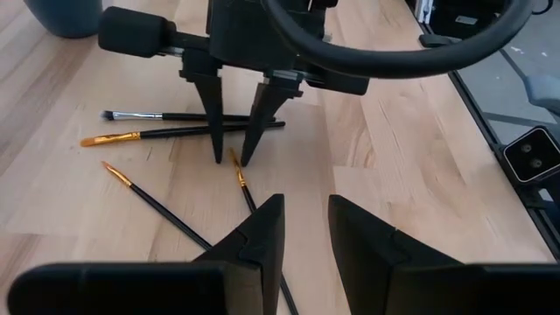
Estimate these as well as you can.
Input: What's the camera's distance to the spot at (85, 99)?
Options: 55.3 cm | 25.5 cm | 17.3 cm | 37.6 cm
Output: 25.5 cm
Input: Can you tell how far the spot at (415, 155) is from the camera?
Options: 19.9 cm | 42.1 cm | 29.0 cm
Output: 29.0 cm
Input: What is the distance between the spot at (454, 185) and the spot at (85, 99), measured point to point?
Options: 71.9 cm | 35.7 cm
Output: 35.7 cm
